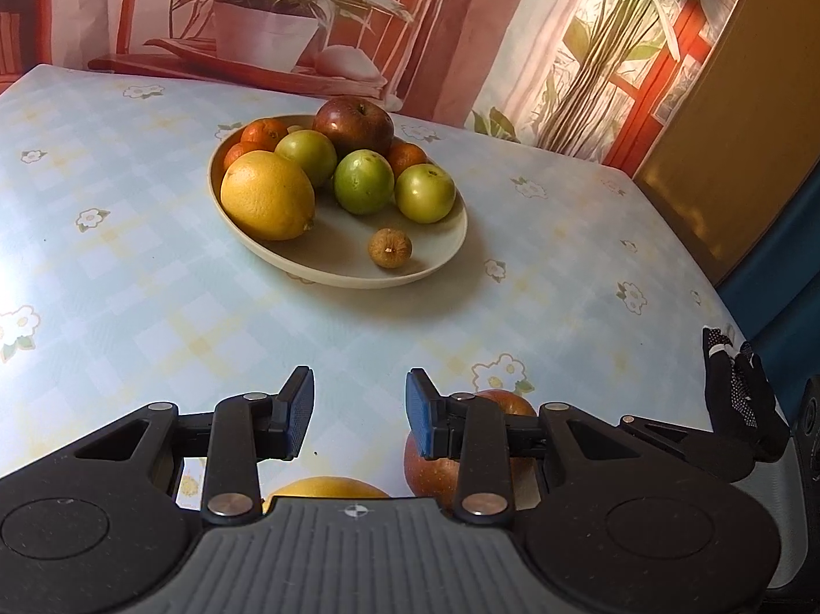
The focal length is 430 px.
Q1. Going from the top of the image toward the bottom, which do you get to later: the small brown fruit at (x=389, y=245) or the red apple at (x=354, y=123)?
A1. The small brown fruit

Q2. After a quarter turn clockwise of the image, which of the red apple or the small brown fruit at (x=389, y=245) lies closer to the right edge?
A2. The red apple

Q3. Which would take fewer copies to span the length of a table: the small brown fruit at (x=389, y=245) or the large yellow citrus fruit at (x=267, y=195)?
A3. The large yellow citrus fruit

